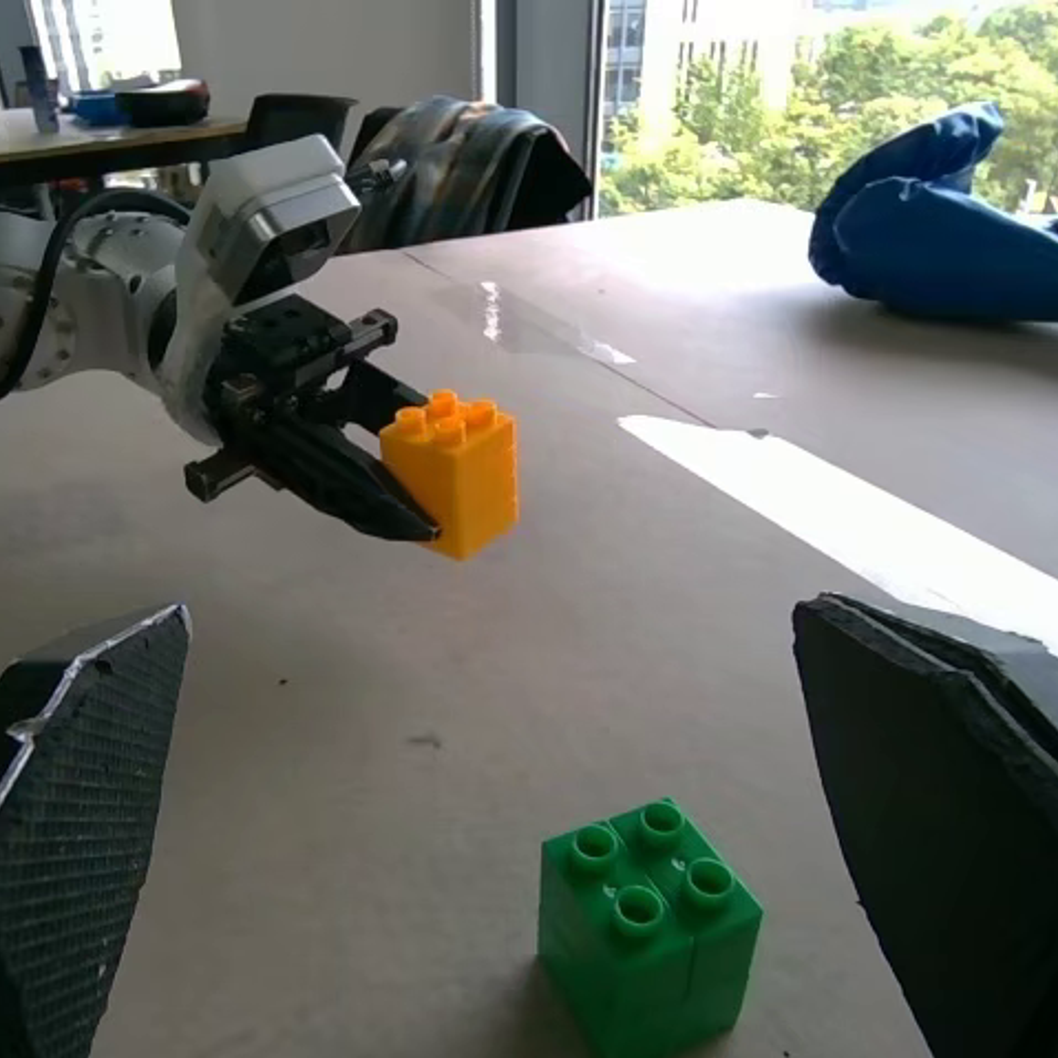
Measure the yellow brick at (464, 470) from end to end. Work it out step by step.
Physical size ≈ 5.1 cm
Edge pixels: (428, 400), (498, 536)
Size in pixels = √((498 − 428)² + (536 − 400)²) = 153 px
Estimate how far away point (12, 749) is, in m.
0.066
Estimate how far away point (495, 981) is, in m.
0.192
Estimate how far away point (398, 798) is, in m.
0.237
